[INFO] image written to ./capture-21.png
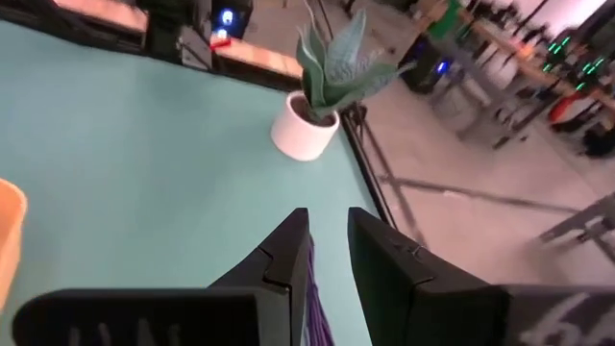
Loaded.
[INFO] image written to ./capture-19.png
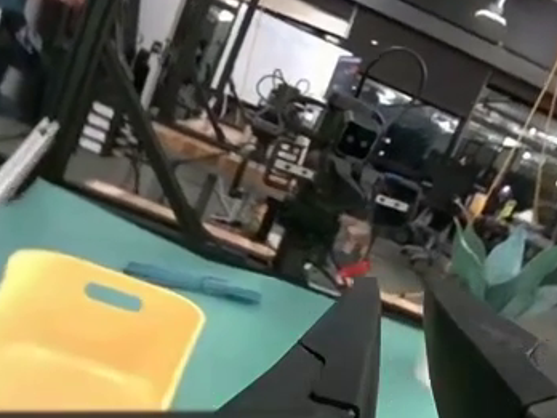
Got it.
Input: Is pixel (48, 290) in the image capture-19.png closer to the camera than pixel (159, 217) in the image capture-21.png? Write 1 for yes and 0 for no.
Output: 0
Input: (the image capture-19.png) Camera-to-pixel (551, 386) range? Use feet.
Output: 0.2
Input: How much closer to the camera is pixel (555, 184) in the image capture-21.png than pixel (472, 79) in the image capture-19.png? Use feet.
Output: 3.4
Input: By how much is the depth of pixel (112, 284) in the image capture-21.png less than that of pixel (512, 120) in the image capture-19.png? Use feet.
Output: 13.0
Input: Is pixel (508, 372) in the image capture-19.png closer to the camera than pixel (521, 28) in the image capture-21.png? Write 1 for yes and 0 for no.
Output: 1
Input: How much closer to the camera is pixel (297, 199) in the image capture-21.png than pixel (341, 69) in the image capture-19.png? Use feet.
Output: 12.1
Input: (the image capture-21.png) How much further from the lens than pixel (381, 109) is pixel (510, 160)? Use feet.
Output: 1.4
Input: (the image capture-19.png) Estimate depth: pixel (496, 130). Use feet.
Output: 14.0
